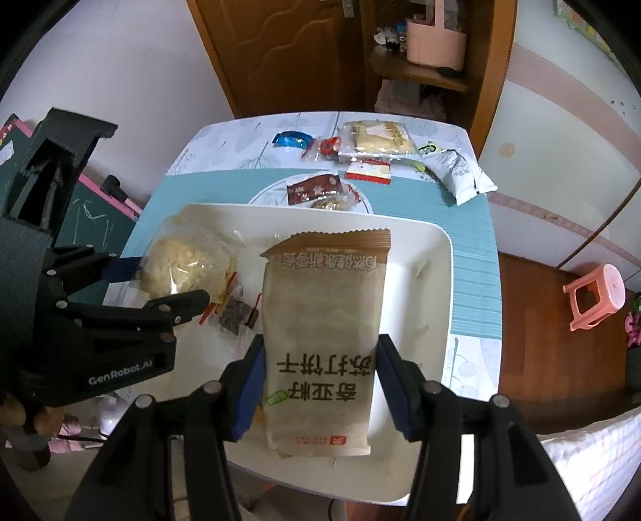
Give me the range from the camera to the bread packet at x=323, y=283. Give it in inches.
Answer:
4.0 inches
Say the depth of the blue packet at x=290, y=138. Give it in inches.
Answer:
15.7 inches
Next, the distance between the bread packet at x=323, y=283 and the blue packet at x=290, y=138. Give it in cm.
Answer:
39.7 centimetres
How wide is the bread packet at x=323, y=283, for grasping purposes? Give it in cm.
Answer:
4.9 centimetres
